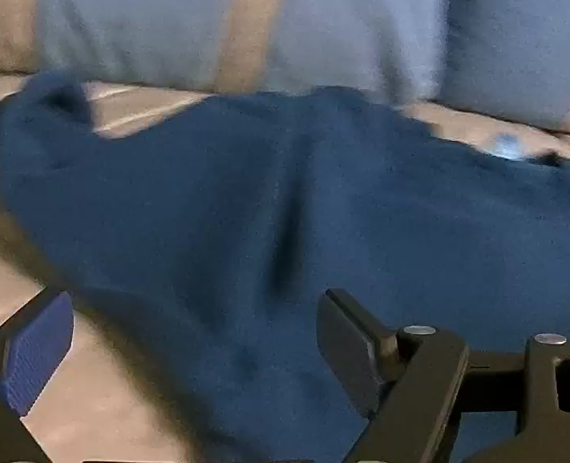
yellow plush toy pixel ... yellow plush toy not found
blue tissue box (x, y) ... not in this picture
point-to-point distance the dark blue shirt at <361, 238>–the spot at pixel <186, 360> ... 14.7 centimetres
